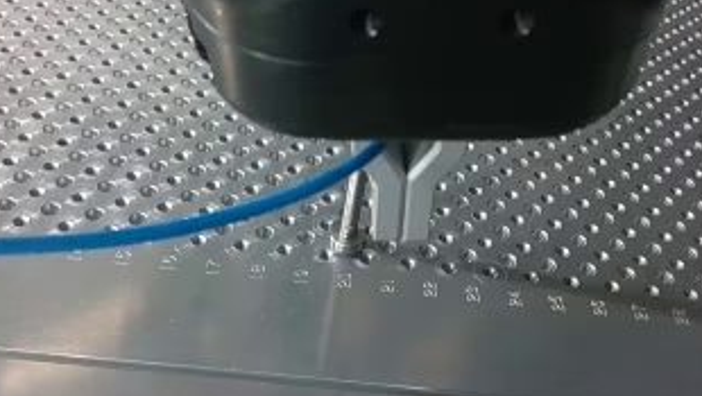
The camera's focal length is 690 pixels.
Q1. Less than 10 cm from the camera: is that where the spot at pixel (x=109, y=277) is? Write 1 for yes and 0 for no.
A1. 0

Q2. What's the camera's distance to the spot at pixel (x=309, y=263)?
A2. approximately 31.9 cm

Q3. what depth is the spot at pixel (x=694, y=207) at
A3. approximately 39.2 cm

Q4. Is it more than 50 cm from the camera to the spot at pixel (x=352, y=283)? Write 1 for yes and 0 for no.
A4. 0

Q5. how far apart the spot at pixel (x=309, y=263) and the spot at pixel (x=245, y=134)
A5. approximately 10.1 cm

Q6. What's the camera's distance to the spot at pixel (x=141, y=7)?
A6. approximately 47.4 cm

